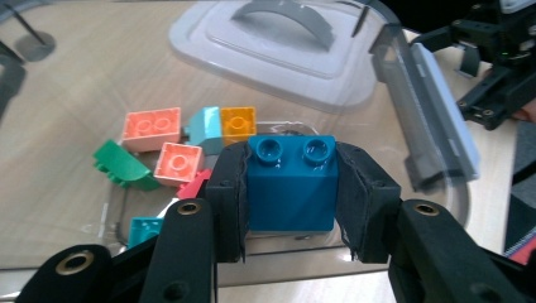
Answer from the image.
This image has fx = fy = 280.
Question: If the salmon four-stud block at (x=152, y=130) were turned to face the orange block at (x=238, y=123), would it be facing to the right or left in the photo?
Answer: right

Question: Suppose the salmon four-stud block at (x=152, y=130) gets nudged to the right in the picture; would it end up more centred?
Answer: yes

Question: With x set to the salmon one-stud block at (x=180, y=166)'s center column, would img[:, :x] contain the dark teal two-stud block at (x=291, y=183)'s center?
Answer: no

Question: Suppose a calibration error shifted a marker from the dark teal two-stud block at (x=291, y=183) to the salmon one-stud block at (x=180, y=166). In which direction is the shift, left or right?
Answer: left

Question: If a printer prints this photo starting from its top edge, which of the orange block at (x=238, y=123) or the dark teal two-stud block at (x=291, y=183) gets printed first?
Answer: the orange block

